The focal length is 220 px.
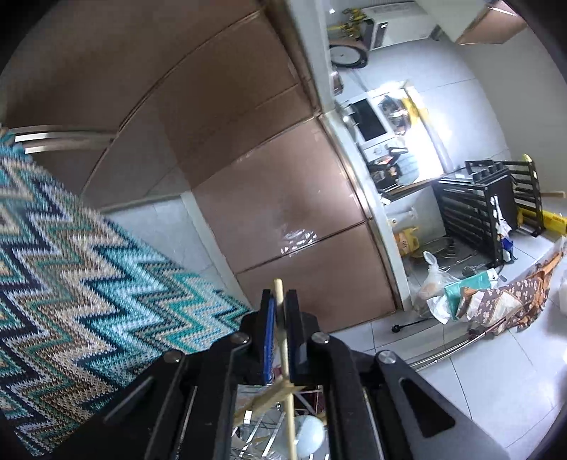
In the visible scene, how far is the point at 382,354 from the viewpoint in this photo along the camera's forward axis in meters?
0.065

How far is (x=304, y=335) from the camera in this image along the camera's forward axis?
83 mm

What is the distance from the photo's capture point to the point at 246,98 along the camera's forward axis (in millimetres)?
411

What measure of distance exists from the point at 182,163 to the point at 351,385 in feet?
2.226

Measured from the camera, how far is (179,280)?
0.244 m

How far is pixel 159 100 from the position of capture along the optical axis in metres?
0.264

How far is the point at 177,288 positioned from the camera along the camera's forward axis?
0.238 metres

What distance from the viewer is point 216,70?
0.266 metres

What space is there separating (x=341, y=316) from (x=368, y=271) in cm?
25.0

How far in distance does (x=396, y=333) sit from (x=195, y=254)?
3.058ft

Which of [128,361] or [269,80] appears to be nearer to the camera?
[128,361]

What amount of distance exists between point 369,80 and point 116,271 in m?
1.530

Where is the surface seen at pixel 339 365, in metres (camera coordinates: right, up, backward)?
(0.020, -0.043, -0.062)

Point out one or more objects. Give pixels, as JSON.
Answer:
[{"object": "black rack", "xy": [478, 212]}, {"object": "holder", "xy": [255, 435]}]

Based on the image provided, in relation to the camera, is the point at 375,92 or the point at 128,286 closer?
the point at 128,286

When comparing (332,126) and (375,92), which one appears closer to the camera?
(332,126)

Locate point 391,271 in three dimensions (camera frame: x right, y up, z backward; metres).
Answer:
(0.450, -0.136, -0.798)

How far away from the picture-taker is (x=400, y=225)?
1190 mm
